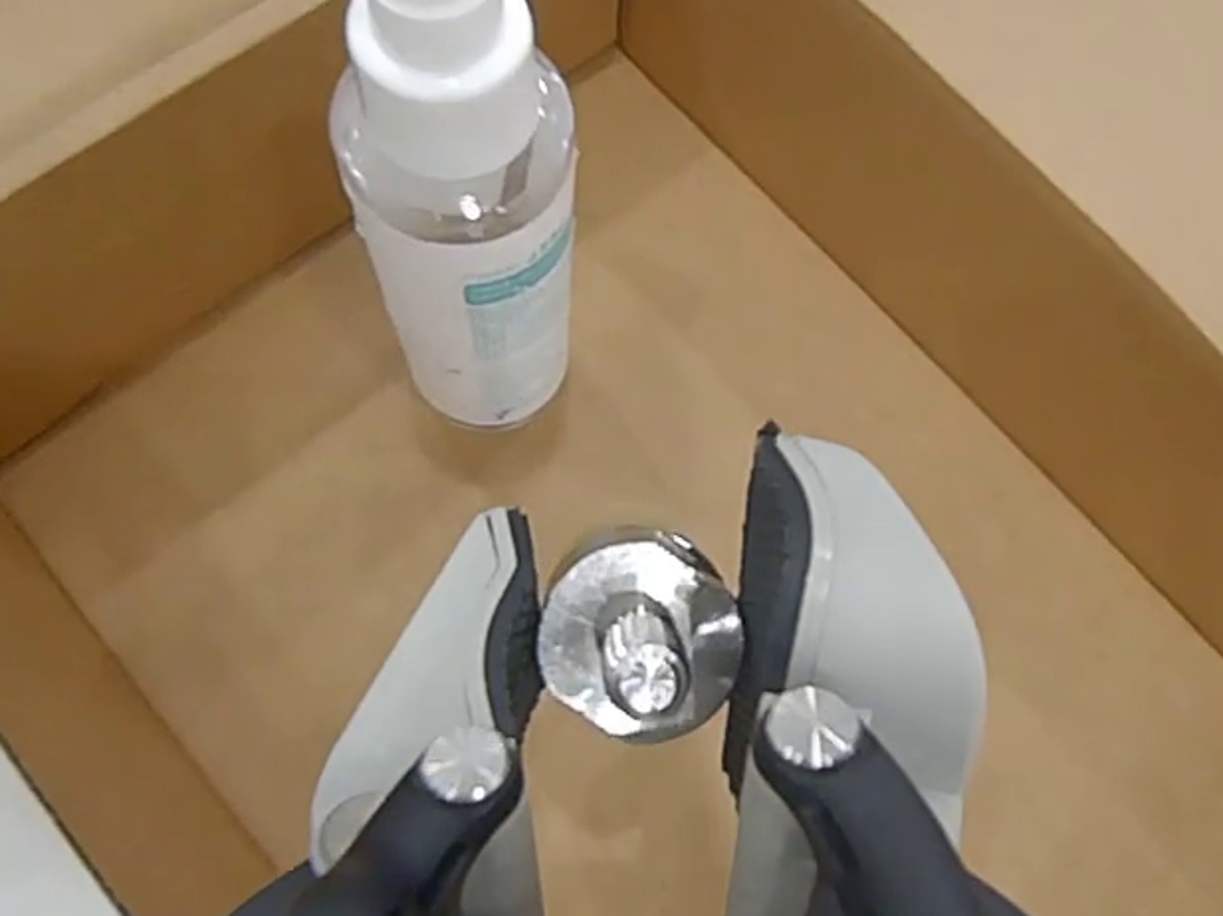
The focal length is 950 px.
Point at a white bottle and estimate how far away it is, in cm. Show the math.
Location: (454, 119)
Edges: (340, 165), (570, 98)
Apparent size = sqrt((570 - 340)**2 + (165 - 98)**2) = 240 px
True size ~ 3.7 cm
Distance from the camera = focal length * true size / apparent size = 950 * 3.7 / 240 = 14.6 cm
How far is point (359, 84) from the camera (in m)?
0.14
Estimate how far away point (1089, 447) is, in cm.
22.7
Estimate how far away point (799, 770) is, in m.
0.09
